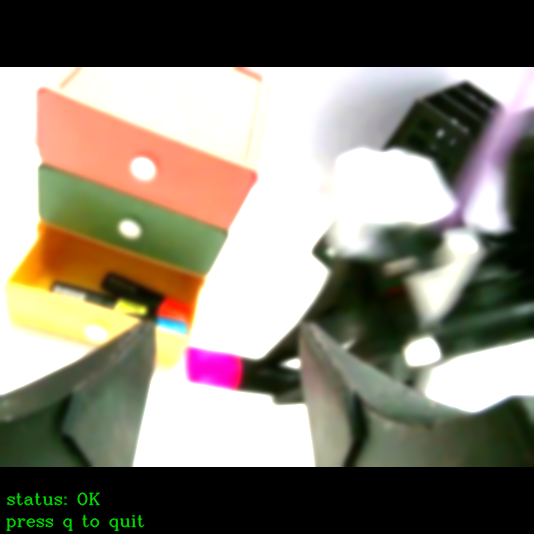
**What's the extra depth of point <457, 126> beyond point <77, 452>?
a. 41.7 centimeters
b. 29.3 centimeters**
a

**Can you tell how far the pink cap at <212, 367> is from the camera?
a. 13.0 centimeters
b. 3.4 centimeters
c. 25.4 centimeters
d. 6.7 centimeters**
c

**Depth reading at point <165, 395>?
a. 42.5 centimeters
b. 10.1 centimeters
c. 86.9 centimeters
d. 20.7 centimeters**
a

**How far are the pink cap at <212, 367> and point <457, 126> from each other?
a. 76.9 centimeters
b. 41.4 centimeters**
b

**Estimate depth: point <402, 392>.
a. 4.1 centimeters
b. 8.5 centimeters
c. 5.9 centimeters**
b

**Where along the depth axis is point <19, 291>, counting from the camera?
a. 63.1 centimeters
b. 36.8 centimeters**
b

